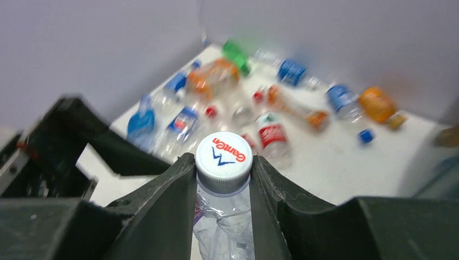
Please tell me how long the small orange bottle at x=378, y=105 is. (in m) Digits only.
0.12

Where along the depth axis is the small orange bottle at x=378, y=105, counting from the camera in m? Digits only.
0.58

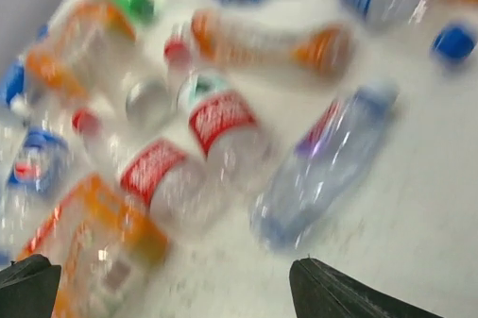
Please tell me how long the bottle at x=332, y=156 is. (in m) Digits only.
0.18

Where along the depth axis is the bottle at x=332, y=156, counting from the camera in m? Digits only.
0.36

